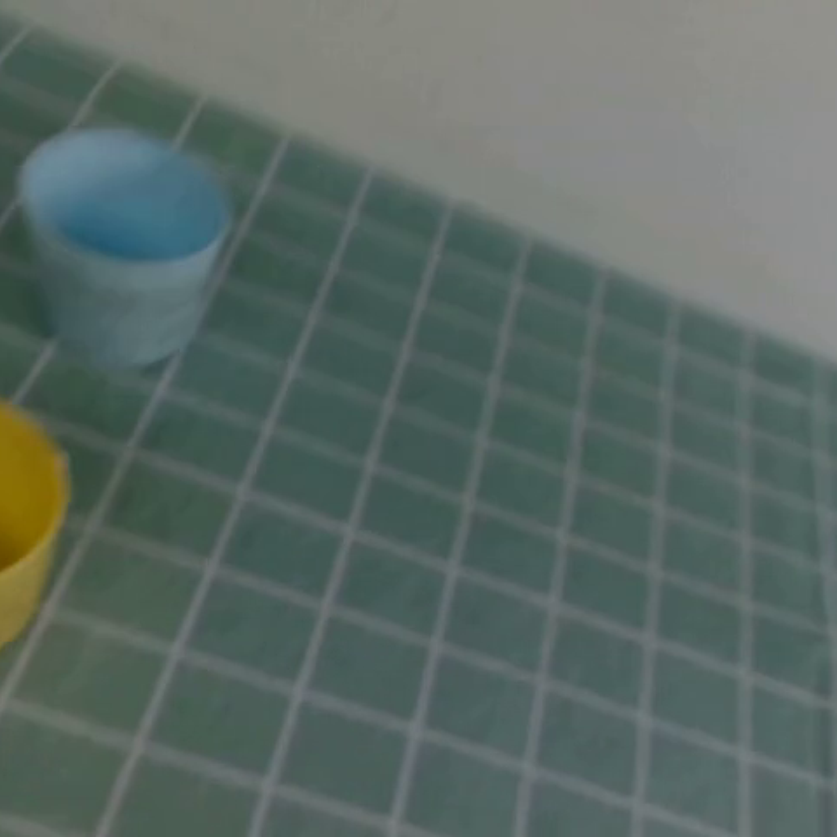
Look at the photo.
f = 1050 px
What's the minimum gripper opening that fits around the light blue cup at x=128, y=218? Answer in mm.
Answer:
~77mm
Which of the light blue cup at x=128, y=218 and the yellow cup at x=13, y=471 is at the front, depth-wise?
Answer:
the yellow cup
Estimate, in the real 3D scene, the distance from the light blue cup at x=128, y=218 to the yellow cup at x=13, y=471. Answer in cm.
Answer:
~15.4cm
